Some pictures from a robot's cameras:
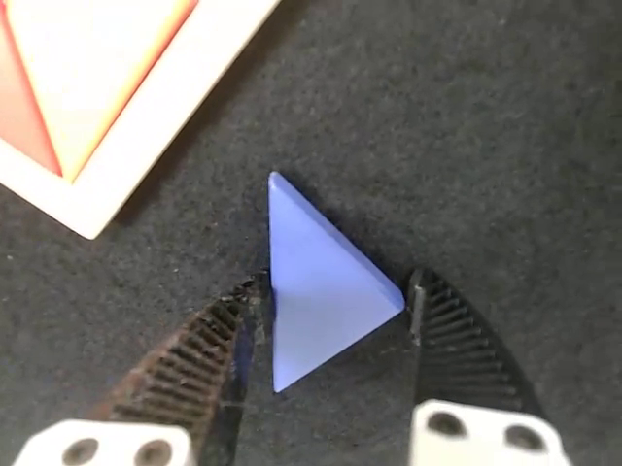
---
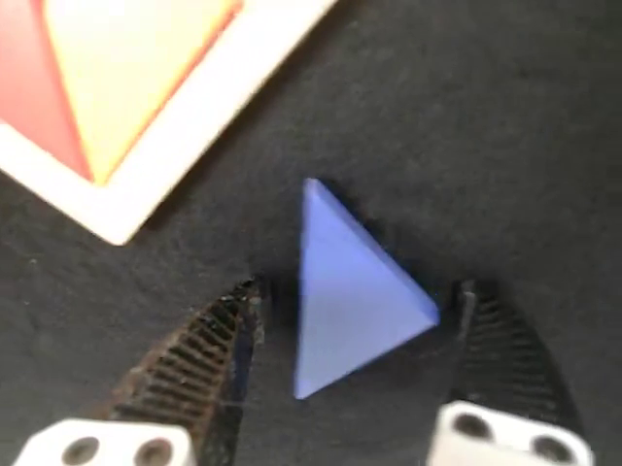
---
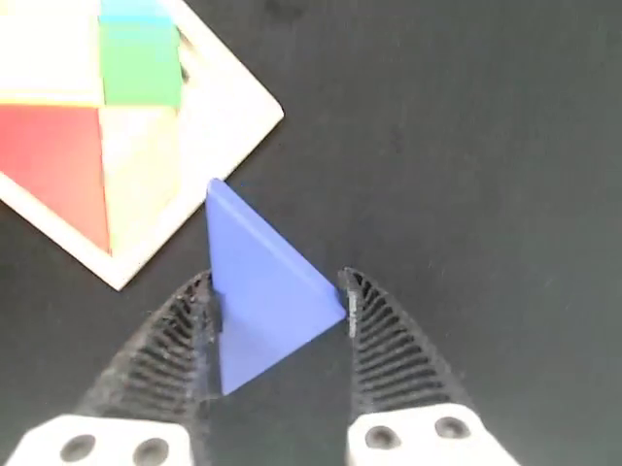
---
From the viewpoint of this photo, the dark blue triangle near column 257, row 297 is 127 mm away.
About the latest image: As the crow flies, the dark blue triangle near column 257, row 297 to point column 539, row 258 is 248 mm.
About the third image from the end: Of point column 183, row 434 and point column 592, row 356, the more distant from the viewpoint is point column 592, row 356.
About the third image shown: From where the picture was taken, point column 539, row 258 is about 304 mm away.
